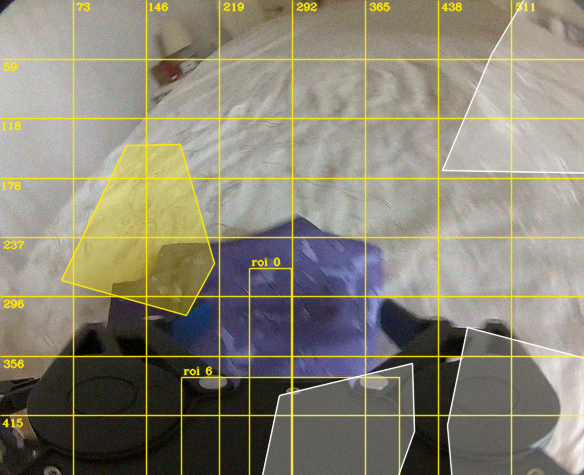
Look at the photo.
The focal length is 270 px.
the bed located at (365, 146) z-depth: 0.35 meters.
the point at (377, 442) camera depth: 0.04 meters.
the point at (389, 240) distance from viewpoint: 0.25 meters.
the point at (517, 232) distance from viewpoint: 0.20 meters.
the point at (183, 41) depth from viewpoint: 1.29 meters.
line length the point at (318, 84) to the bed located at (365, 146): 0.28 meters.
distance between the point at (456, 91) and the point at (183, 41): 1.76 meters.
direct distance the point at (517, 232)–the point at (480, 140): 0.16 meters.
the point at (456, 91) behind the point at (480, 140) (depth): 0.08 meters.
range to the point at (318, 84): 0.51 meters.
